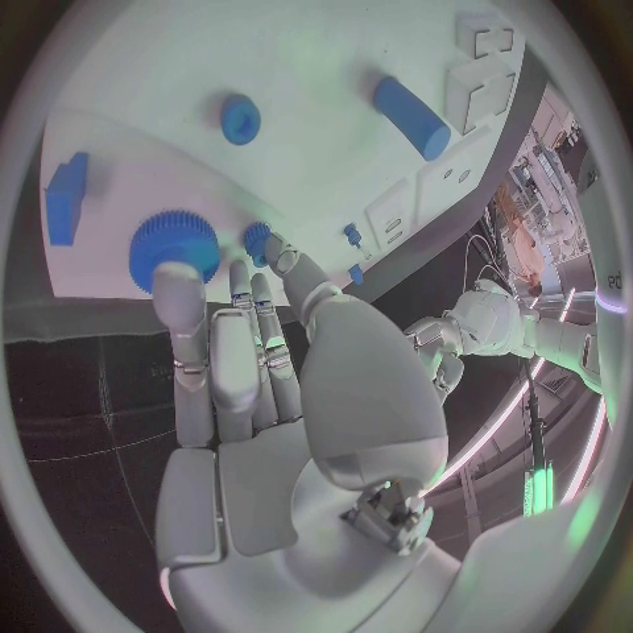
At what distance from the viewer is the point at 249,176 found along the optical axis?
0.080 metres

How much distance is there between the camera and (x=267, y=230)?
4.39 inches

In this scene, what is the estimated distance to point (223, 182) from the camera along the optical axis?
0.249ft

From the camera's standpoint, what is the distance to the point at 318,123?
0.068 m

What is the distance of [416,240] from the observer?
309 mm

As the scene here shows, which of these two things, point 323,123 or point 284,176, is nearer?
point 323,123

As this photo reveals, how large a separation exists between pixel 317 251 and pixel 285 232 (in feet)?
0.184

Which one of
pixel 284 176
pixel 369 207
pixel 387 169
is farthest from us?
pixel 369 207

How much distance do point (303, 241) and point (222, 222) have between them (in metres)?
0.078

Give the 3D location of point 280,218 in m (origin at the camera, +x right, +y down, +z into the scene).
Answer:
(-0.021, -0.056, 0.120)

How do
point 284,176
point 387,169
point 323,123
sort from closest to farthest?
1. point 323,123
2. point 284,176
3. point 387,169

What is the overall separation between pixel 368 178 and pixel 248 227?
9.6cm

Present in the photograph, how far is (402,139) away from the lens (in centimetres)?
9.0

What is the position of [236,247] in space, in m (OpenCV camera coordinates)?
(-0.055, -0.041, 0.123)

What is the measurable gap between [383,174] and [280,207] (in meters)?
0.087

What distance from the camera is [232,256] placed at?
0.424 feet

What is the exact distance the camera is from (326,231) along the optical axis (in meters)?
0.161

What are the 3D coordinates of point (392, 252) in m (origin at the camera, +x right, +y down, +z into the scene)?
(0.153, -0.096, 0.305)

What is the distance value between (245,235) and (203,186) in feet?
0.144

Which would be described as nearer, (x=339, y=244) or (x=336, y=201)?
(x=336, y=201)

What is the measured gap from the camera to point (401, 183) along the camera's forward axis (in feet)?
0.456

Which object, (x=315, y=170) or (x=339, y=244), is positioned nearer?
(x=315, y=170)

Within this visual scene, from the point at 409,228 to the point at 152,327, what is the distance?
0.351 metres
